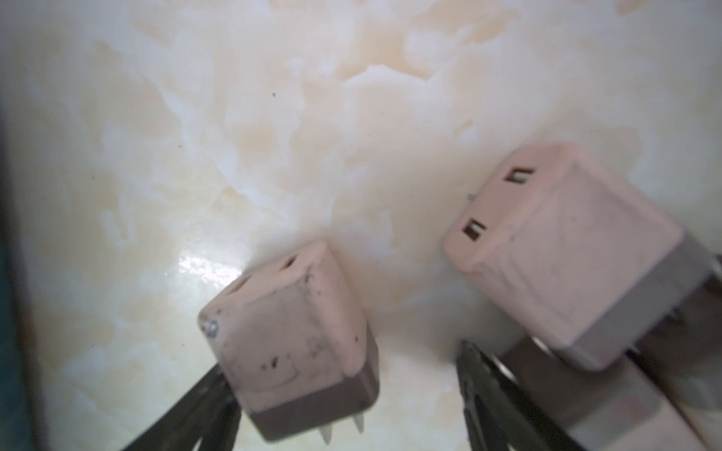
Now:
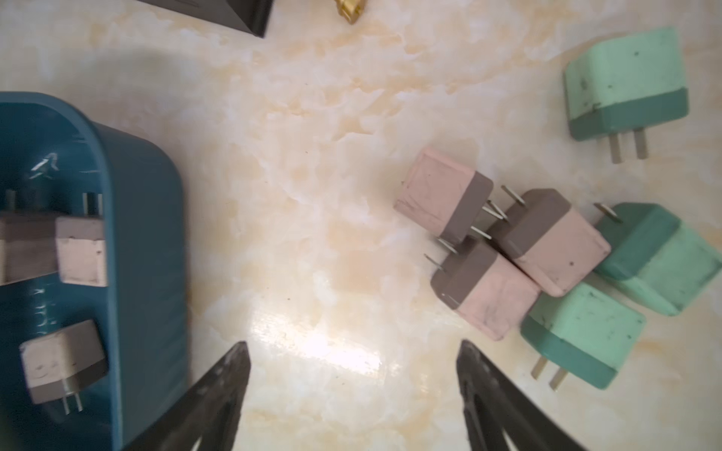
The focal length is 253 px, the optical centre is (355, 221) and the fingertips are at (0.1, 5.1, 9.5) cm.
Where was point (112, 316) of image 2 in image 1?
out of view
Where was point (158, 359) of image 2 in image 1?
out of view
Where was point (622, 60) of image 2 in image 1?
out of view
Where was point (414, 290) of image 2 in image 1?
[447, 383]
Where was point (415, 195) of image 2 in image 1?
[525, 262]
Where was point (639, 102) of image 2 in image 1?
out of view
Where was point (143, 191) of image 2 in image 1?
out of view
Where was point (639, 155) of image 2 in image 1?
out of view
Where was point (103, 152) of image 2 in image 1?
out of view
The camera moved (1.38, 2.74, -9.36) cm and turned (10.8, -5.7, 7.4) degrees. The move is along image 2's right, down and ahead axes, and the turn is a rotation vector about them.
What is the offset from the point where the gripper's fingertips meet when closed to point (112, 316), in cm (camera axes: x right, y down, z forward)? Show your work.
In image 1: out of view, so can't triangulate
Estimated depth ≈ 12.9 cm
Right of the camera ≈ -12.4 cm
Down from the camera ≈ 4.5 cm
From the fingertips = (right, down, depth) - fingertips = (-12.4, 4.5, 12.9) - (0.1, 5.1, 9.5) = (-12.5, -0.6, 3.4) cm
Between the fingers? no
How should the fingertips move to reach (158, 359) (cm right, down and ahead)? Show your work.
In image 1: out of view, so can't triangulate
Estimated depth ≈ 16.1 cm
Right of the camera ≈ -12.5 cm
Down from the camera ≈ 8.2 cm
From the fingertips = (right, down, depth) - fingertips = (-12.5, 8.2, 16.1) - (0.1, 5.1, 9.5) = (-12.6, 3.1, 6.6) cm
Between the fingers? no
